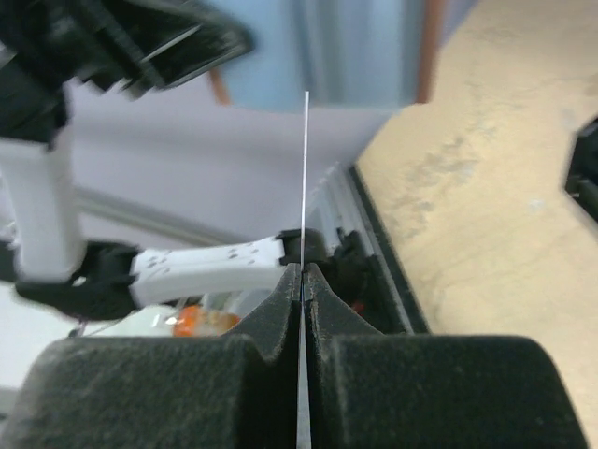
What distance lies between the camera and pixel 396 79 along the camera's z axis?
20.4cm

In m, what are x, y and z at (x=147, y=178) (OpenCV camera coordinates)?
(-0.317, -0.103, 0.732)

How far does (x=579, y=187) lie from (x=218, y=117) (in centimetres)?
55.9

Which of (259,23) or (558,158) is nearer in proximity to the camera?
(259,23)

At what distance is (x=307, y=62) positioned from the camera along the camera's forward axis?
0.722 feet

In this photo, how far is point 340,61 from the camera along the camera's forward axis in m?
0.214

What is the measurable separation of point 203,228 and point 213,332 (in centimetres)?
25.2

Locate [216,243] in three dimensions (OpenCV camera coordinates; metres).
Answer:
(-0.204, 0.033, 0.844)

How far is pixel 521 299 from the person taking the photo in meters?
0.362

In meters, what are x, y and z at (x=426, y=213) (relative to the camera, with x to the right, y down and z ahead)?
(0.170, -0.022, 0.513)

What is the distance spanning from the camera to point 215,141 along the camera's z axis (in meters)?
0.701

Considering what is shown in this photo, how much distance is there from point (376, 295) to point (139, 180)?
1.689 feet

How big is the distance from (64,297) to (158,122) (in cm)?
35.8

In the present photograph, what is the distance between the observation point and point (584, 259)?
1.067 ft

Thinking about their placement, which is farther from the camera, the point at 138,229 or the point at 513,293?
the point at 138,229

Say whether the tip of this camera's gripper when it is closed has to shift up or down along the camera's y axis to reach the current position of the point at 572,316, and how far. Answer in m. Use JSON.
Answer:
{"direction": "down", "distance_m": 0.061}

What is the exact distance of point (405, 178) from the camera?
0.576 metres

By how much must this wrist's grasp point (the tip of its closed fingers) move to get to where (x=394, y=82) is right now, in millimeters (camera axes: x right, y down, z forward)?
(52, -98, 56)

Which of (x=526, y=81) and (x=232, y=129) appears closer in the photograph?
(x=526, y=81)

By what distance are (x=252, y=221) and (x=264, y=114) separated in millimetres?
266

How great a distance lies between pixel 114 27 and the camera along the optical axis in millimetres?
228

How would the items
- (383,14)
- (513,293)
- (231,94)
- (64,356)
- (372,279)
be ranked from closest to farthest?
(64,356) → (383,14) → (231,94) → (513,293) → (372,279)

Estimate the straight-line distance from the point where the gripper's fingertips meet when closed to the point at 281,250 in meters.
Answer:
0.355

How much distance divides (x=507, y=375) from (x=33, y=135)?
0.390 m

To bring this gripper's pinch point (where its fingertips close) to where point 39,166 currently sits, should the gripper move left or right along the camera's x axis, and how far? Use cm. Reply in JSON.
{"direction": "left", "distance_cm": 24.5}

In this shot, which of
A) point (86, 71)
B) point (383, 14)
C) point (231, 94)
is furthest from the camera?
point (86, 71)

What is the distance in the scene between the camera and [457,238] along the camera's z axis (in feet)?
1.493
